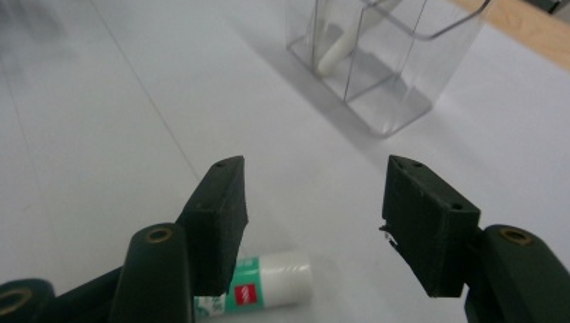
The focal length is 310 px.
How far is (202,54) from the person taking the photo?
0.894ft

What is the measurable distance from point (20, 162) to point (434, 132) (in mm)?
299

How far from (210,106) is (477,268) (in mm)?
212

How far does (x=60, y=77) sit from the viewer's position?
0.261 m

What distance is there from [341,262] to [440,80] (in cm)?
13.4

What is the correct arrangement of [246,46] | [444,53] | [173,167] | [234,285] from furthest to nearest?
[246,46] > [173,167] > [444,53] > [234,285]

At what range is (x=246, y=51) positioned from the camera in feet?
0.895

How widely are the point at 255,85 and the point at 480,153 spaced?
0.176m

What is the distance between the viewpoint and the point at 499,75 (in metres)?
0.253

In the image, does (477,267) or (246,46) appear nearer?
(477,267)

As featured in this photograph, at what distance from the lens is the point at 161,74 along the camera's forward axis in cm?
26.1

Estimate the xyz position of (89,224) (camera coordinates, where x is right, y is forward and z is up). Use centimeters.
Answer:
(-12.3, 19.4, -4.0)

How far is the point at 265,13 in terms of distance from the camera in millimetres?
301

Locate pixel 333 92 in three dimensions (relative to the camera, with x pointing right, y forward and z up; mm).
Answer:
(38, 246, 55)

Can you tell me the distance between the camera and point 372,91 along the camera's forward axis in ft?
0.660

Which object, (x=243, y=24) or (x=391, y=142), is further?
(x=243, y=24)

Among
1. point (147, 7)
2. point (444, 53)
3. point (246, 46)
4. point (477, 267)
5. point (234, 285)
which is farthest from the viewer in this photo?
point (147, 7)

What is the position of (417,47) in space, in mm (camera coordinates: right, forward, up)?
(67, 154, 57)

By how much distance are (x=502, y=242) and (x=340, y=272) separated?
0.122 m

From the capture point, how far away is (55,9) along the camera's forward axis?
0.310 m

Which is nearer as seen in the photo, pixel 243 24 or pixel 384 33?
pixel 384 33

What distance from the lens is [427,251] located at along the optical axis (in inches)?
2.96

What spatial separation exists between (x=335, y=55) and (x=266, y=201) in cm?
11.1
